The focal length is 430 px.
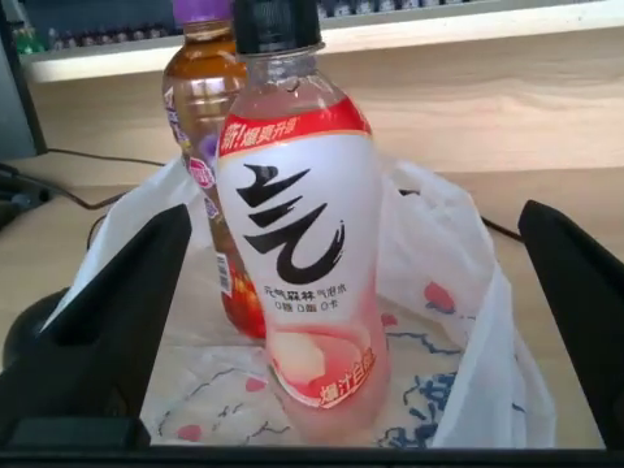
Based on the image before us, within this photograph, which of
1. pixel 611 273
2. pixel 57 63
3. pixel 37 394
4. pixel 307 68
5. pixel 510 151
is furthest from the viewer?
pixel 510 151

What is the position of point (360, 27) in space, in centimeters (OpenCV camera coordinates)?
(3.8, -16.1, 33.3)

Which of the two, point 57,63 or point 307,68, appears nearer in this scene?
point 307,68

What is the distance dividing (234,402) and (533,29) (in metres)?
0.33

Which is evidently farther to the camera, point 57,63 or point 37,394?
point 57,63

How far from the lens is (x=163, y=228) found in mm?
107

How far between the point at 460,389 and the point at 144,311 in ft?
0.54

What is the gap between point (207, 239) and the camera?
0.33 m

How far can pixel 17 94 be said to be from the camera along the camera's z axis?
1.270 feet

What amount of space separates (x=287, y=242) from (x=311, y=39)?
0.07m

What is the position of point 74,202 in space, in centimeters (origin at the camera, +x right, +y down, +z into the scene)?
(-30.8, -4.1, 56.6)

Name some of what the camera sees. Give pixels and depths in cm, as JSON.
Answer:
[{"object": "pink bottle", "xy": [302, 260], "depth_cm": 15.8}, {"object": "tea bottle", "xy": [200, 143], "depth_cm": 22.6}]

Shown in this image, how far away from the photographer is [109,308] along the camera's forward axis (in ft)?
0.28

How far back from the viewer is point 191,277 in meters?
0.34

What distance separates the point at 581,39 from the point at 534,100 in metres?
0.07

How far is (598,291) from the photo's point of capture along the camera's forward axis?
0.287 ft

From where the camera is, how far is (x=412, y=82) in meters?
0.45

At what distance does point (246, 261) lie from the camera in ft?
0.57
